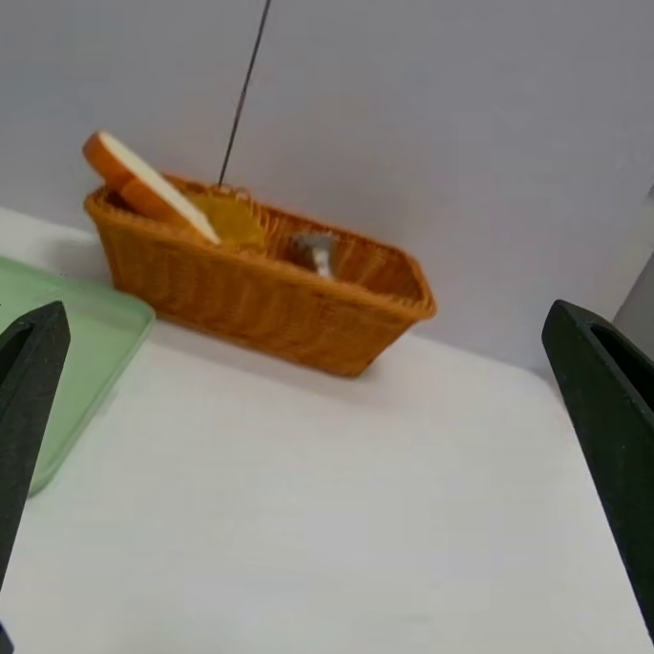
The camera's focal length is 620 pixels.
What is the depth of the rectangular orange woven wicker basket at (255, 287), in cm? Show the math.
Actual span: about 26.0 cm
Edge pixels: (89, 215), (409, 328)
Span in the image = sqrt((409 - 89)^2 + (328 - 215)^2) = 339 px
Distance = focal length * actual span / span in the image = 620 * 26.0 / 339 = 47.6 cm
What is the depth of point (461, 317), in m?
0.670
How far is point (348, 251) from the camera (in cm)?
63.8
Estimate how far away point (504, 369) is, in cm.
66.9
